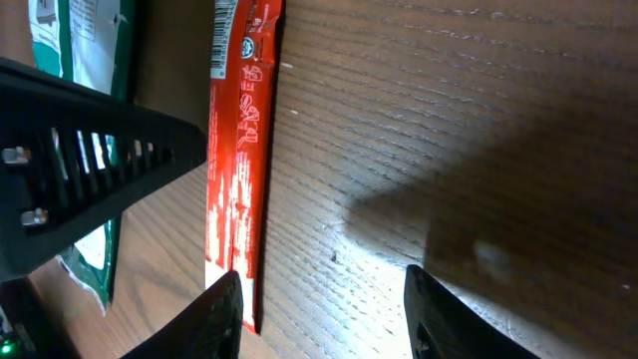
Operator: Which sits further from the lens, the green packet at x=90, y=40 or the red packet at x=239, y=150?
Robot: the green packet
Operator: How far away does the spot at pixel x=44, y=235 sit from the point where this was shot? No need to be exact.
Robot: about 10 centimetres
Operator: Depth to the spot at pixel x=234, y=283, please. No need to be exact.
Robot: about 10 centimetres
